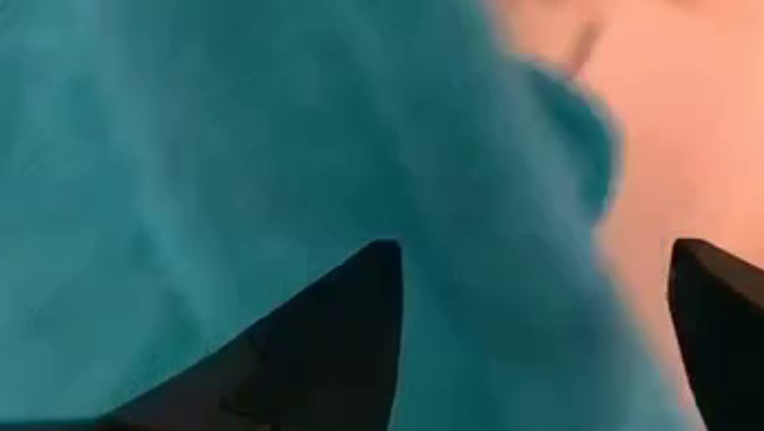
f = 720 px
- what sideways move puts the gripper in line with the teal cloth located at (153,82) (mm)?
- It's 89 millimetres left.
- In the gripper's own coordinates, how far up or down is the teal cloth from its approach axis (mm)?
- 12 millimetres up.
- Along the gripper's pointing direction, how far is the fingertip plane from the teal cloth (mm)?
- I'd say 69 millimetres.
